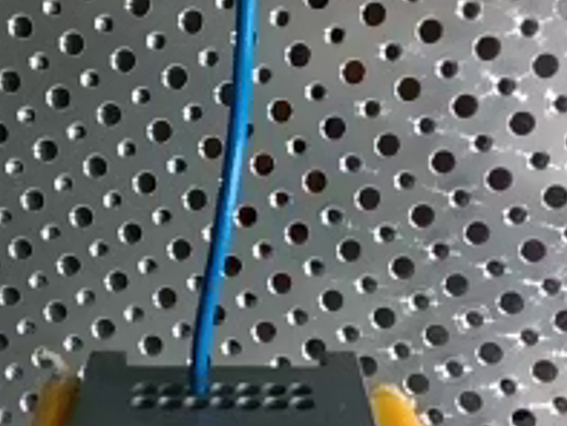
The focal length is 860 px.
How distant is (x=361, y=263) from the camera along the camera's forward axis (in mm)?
320

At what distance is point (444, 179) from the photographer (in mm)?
314

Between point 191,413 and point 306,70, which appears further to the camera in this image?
point 306,70

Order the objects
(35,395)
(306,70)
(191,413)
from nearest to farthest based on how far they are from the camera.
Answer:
(191,413), (306,70), (35,395)

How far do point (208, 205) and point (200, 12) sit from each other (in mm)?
68

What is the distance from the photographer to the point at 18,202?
1.072 ft

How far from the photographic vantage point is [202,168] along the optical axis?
0.32 m

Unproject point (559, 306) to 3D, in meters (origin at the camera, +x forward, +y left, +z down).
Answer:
(0.317, -0.098, 0.034)

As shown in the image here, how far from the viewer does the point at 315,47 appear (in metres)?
0.31

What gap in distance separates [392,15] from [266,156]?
0.213 ft

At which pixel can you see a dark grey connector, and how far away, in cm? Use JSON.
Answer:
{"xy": [225, 415], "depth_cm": 11.7}

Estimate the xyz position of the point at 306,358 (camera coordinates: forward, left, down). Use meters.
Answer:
(0.327, -0.009, 0.055)

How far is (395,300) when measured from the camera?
0.32 metres

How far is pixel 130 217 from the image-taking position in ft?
1.06

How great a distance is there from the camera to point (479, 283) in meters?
0.32

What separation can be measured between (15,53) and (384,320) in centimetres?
16.9

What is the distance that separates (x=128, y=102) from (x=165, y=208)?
0.04 meters
